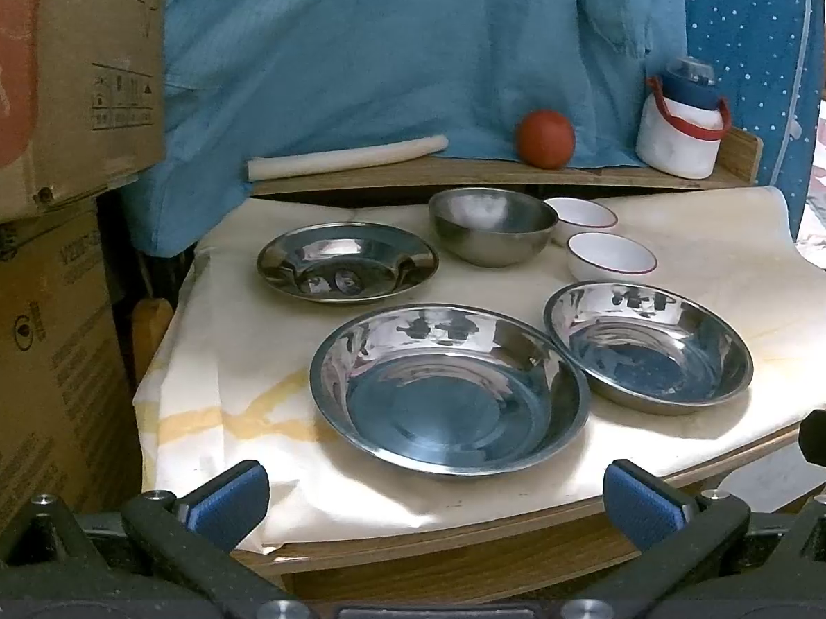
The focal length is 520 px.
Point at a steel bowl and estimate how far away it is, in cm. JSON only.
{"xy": [431, 389], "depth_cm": 31.0}
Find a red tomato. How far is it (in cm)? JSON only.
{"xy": [543, 135], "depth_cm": 55.7}
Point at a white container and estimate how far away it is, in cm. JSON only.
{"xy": [678, 135], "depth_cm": 58.6}
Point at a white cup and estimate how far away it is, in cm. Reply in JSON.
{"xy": [586, 267], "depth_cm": 45.3}
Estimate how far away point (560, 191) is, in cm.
61.6
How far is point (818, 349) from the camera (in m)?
0.379
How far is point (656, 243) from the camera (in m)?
0.568
